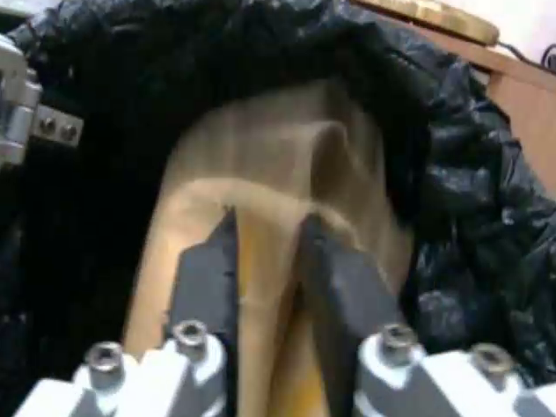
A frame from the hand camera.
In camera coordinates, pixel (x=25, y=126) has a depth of 5.8 in.
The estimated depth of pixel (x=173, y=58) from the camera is 7.1 in.
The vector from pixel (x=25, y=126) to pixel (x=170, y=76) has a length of 2.4 in.
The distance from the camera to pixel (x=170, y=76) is 7.2 in.
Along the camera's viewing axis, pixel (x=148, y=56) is 7.0 in out.
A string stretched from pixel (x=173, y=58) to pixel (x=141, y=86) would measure 0.7 in.
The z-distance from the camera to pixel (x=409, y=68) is 6.5 in.
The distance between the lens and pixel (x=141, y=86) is 7.2 in.
